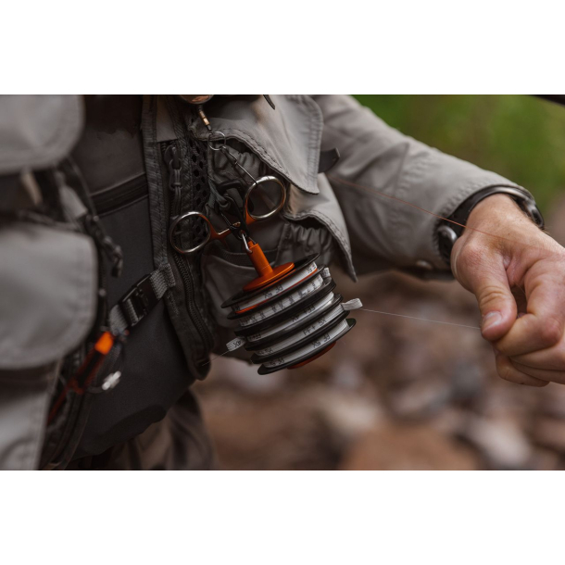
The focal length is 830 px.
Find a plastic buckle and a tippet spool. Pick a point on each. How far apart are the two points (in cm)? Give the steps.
Plastic buckle: at (140, 299), depth ≈ 50.7 cm
Tippet spool: at (288, 313), depth ≈ 49.2 cm
Difference across the image ≈ 9.1 cm
Depth difference = 50.7 − 49.2 = 1.5 cm
Distance = √(difference across the image² + depth difference²) = √(9.1² + 1.5²) = 9.2 cm
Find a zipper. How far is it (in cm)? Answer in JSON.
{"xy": [178, 258], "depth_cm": 52.4}
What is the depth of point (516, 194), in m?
0.578
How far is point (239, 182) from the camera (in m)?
0.510
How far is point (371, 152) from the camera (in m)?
0.634
